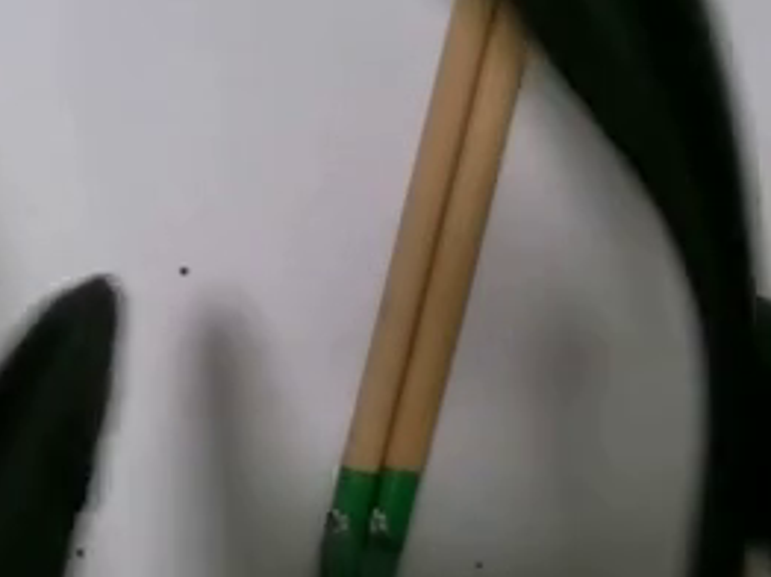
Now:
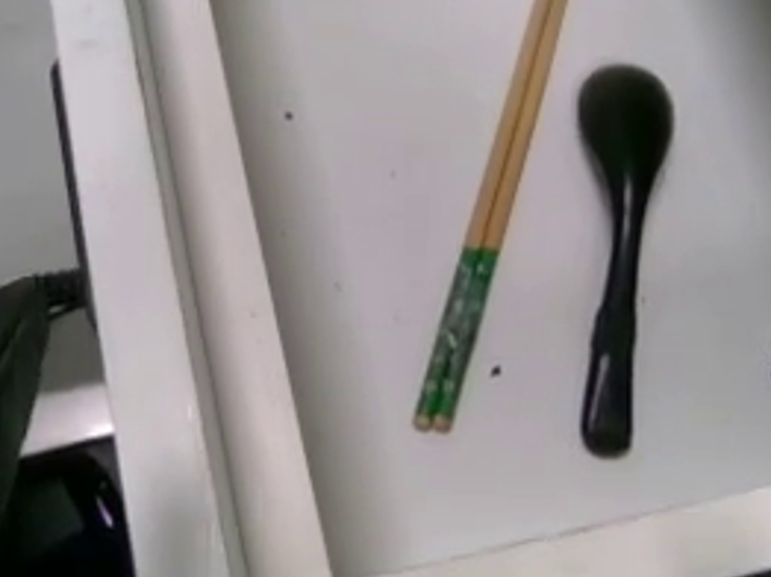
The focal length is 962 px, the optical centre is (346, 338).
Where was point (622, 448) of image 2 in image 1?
out of view
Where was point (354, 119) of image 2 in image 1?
[53, 136]
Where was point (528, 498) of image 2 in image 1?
out of view
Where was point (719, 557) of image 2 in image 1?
out of view
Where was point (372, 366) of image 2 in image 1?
out of view
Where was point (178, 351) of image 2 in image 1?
out of view
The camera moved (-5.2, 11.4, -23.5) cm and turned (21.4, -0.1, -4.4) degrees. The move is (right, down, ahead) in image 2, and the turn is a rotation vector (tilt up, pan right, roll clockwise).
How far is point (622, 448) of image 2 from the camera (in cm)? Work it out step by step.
Match in image 1: out of view, so can't triangulate
Estimated depth ≈ 34.0 cm
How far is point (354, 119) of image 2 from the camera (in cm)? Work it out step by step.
Match in image 1: (53, 136)
Lens distortion: small
Corrected for the turn = (53, 136) rotated by (-21.4, 0.1, 4.4) degrees = (61, 478)
Parallax in y = 478 − 119 = 359 px
Pixels from centre = 478 − 338 = 140 px
Depth = (focal length × move down − pixels from centre × move ahead) ÷ parallax = (962 × 11.4 − 140 × (-23.5)) ÷ 359 = (10966.8 − (-3290)) ÷ 359 = 14256.8 ÷ 359 = 39.7 cm
